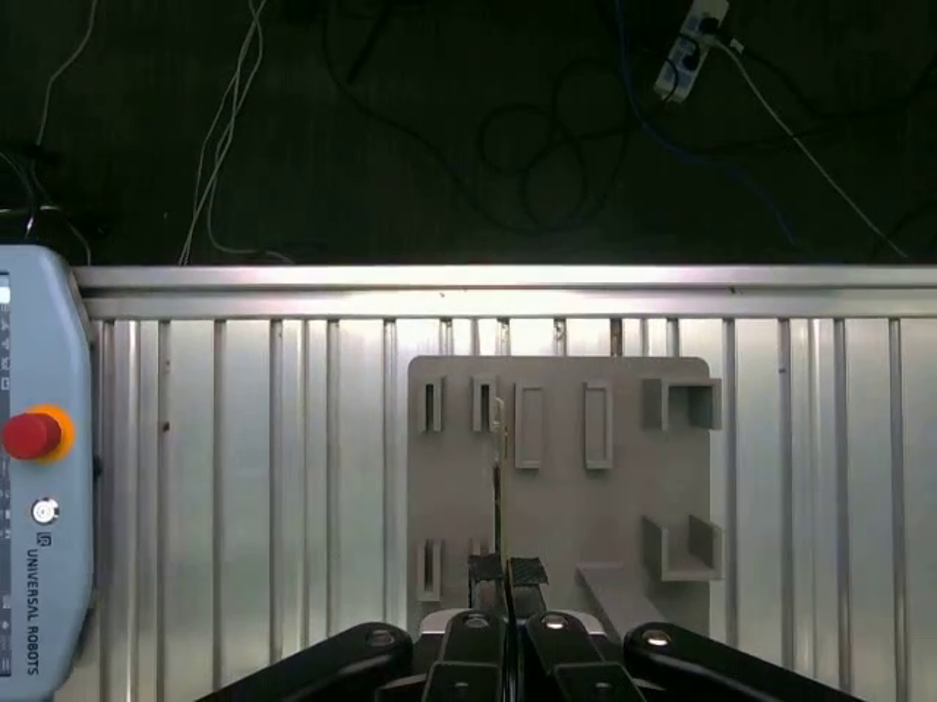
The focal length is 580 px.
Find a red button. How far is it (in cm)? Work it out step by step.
Position in the image: (31, 435)
Opposite edges: (32, 413), (32, 458)
Apparent size = 458 - 413 = 45 px
Physical size: about 2.8 cm
Depth = focal length * physical size / apparent size = 580 * 2.8 / 45 = 36.1 cm
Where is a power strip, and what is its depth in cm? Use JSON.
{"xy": [688, 44], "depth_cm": 122.8}
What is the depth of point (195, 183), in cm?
124.0
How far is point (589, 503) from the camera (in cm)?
39.6
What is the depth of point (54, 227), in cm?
123.1
